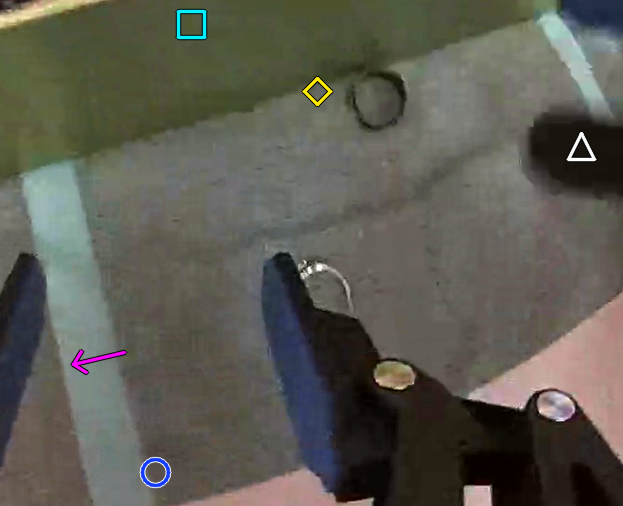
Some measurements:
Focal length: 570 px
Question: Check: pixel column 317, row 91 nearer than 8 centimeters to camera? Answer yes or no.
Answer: no

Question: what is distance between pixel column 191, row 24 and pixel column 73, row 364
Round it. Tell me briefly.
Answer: 9 centimeters or so.

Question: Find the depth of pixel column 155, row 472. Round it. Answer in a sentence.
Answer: I'd estimate 14 centimeters.

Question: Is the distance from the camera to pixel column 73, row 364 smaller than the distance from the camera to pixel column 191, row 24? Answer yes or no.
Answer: no

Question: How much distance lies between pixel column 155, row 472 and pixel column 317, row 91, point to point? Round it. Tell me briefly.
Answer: Around 12 centimeters.

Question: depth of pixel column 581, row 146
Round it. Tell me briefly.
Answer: Somewhere near 10 centimeters.

